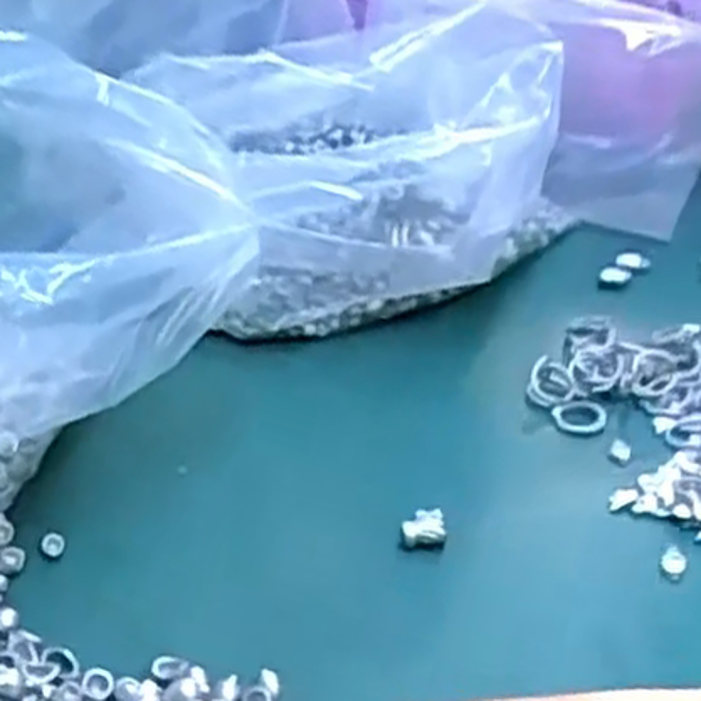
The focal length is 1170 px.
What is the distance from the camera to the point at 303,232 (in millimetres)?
531

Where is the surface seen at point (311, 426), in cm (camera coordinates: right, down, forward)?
(-1.7, 3.3, 50.0)

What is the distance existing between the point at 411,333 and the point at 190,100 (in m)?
0.165

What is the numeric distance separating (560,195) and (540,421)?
195mm

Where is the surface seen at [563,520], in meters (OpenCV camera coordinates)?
(0.082, 0.066, 0.455)

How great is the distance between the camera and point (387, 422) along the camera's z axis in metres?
0.512

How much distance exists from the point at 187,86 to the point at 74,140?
17.7 centimetres

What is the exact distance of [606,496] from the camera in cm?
46.2

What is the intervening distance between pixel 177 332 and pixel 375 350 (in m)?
0.143

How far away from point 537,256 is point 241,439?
220mm

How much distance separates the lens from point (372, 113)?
622 mm

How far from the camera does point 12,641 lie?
37.2 centimetres

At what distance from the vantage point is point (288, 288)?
0.553 meters

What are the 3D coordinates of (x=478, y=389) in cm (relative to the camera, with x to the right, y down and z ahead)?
(5.7, 1.8, 53.2)

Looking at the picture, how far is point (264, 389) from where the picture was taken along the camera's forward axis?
523 mm

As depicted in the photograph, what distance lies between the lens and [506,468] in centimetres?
48.7

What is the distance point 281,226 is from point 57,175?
11.7cm

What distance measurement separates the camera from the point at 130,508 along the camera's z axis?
1.482 feet
